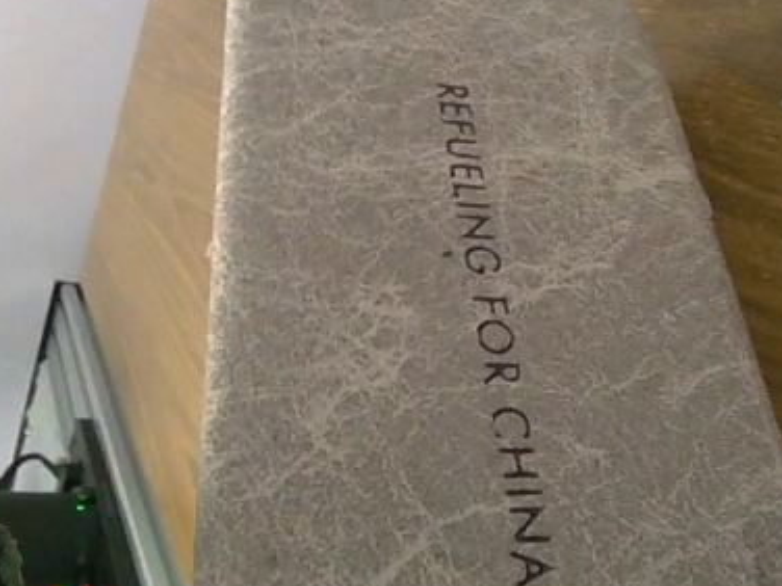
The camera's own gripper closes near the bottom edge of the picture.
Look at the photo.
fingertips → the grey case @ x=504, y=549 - 0.016 m.
